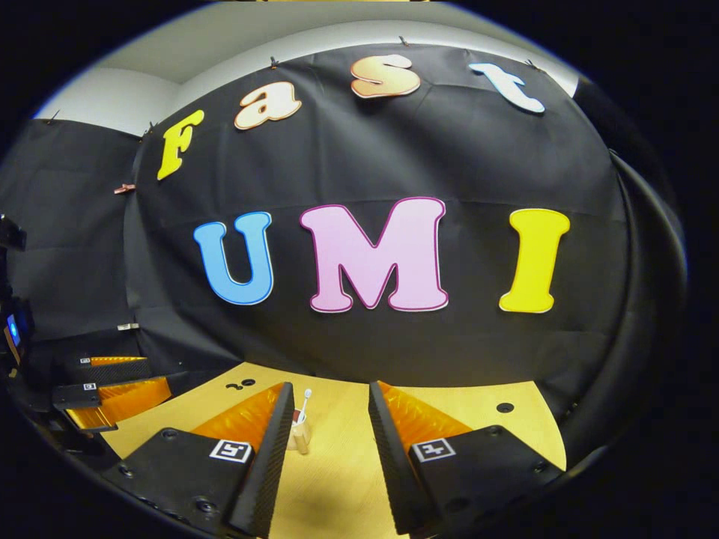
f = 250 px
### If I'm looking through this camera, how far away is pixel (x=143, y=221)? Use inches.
About 29.1 in.

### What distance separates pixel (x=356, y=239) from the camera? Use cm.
About 62.2 cm.

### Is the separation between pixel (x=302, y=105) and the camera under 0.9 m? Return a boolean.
True

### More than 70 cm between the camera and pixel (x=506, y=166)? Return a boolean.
False

